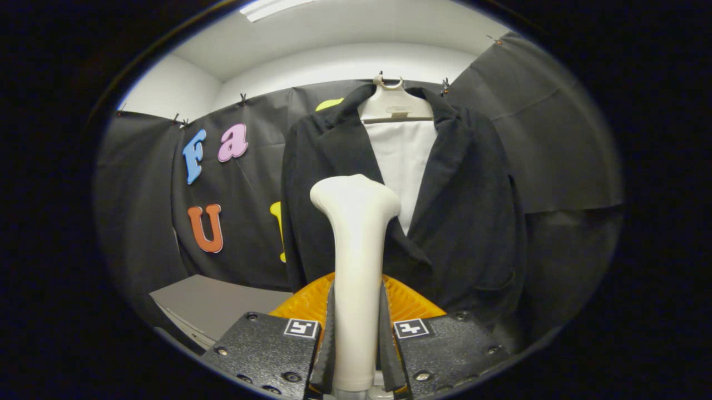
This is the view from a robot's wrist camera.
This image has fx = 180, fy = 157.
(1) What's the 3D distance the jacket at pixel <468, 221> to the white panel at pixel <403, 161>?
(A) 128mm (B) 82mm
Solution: A
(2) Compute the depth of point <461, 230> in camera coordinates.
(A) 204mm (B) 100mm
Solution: A
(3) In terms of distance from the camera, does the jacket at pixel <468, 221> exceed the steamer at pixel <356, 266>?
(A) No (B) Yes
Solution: B
